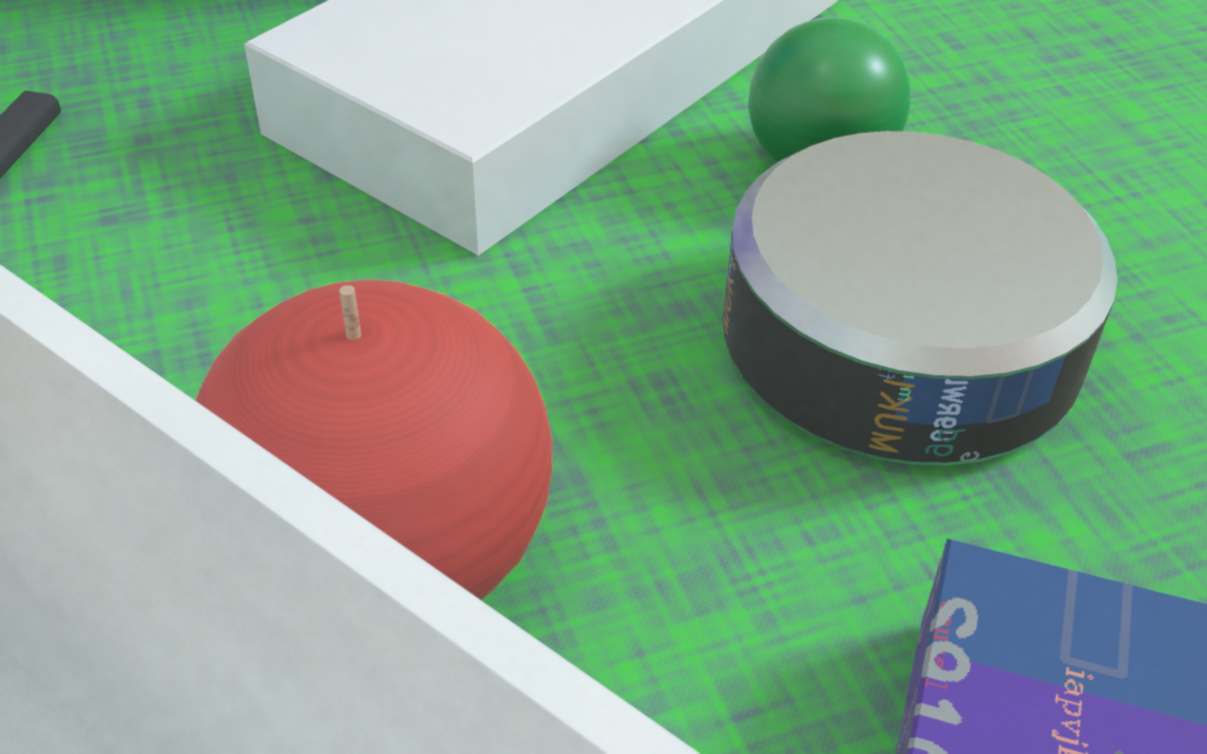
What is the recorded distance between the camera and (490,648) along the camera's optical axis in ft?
0.40

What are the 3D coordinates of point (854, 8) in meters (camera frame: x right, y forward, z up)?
(0.082, 0.442, 0.119)

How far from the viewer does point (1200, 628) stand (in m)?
0.23

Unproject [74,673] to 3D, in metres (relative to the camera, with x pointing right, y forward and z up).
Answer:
(-0.089, 0.230, -0.050)

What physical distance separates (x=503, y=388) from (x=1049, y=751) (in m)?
0.11

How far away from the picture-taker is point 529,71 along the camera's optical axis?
13.99 inches

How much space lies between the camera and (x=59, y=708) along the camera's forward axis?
0.25 m

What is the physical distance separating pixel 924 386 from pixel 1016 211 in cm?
5.7

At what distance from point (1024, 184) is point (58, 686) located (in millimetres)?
231

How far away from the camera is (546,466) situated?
0.817ft

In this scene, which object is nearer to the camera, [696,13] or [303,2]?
[696,13]

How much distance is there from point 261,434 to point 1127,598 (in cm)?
15.2

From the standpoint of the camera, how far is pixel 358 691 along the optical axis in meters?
0.14

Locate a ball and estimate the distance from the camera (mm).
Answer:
[826, 86], 343 mm

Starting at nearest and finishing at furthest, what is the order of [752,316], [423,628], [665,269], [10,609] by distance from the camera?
[423,628] < [10,609] < [752,316] < [665,269]

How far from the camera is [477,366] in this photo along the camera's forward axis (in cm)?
23.8

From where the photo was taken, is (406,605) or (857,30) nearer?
(406,605)

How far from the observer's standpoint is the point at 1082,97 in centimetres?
40.7
